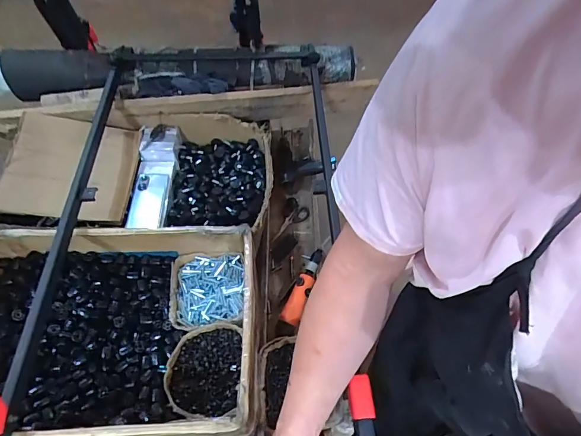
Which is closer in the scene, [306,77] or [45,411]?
[45,411]

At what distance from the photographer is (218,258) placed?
0.827 m

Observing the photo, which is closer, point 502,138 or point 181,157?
point 502,138

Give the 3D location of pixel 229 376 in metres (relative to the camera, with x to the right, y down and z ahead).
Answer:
(-0.109, 0.284, 0.704)

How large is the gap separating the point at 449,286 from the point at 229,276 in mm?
542

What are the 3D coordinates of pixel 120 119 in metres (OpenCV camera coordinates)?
(-0.442, -0.257, 1.022)

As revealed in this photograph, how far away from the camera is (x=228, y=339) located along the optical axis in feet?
2.386

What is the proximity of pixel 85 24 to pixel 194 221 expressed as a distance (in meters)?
0.864

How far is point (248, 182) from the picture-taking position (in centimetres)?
97.9

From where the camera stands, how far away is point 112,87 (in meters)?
1.085

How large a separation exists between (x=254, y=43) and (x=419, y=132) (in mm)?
1024

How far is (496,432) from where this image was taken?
15.56 inches

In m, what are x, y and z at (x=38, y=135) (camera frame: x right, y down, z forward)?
(-0.609, -0.199, 0.950)

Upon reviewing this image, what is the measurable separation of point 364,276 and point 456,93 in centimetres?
24.2

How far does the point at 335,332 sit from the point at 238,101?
0.715 m

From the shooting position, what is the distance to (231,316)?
77.8 centimetres

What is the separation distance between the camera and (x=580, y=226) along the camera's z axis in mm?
244

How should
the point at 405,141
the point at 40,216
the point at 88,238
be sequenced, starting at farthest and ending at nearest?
the point at 40,216 > the point at 88,238 > the point at 405,141

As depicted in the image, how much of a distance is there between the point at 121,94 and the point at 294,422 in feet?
3.287

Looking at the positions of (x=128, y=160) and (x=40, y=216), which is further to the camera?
(x=128, y=160)

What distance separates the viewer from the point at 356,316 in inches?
18.14

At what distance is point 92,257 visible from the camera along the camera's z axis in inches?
31.91

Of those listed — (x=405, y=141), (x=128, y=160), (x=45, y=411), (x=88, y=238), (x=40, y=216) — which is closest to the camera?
(x=405, y=141)
